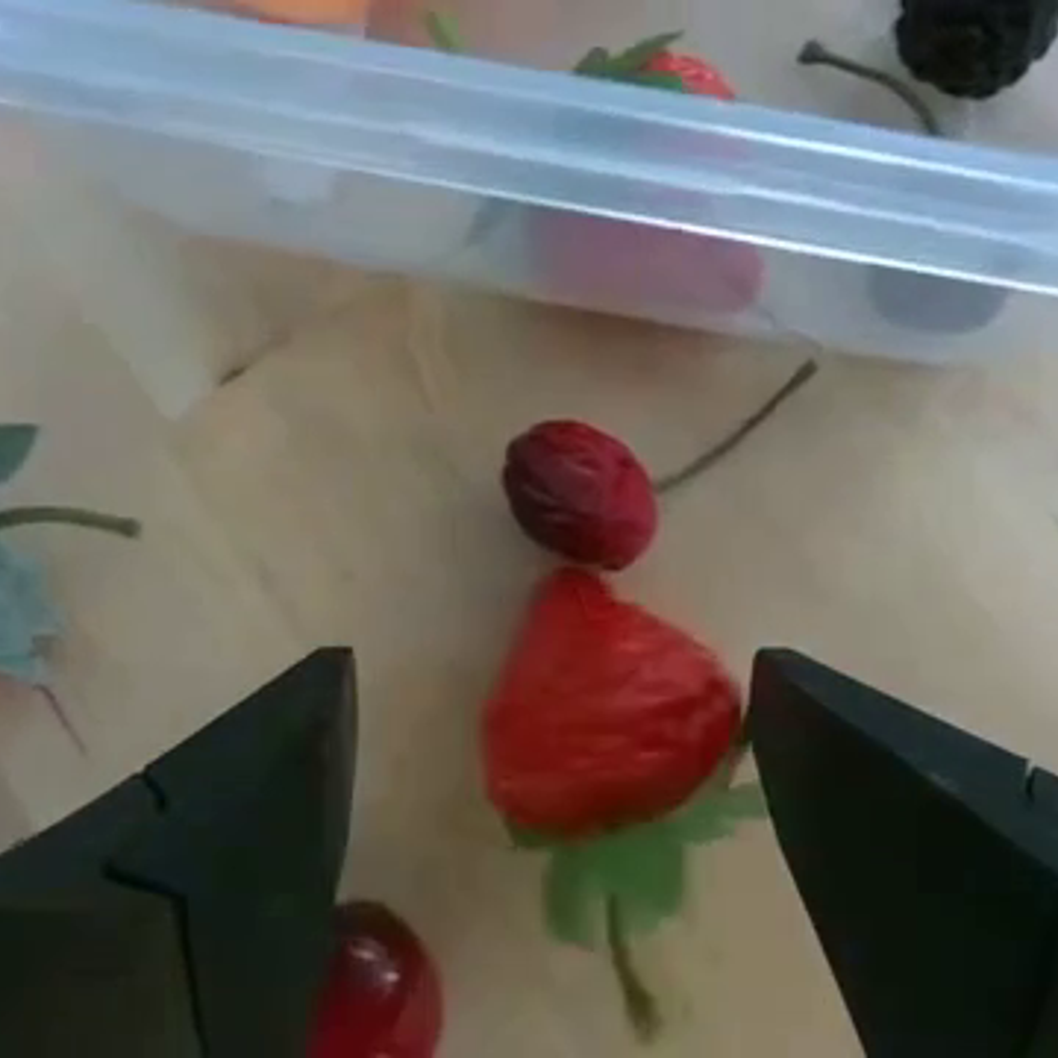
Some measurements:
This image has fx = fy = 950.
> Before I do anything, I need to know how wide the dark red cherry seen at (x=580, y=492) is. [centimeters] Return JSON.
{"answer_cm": 2.3}
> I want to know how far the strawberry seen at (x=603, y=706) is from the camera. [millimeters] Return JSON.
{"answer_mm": 112}
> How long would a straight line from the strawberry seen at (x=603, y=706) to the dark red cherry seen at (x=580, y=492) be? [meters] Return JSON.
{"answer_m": 0.028}
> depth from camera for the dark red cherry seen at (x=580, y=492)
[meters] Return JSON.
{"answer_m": 0.123}
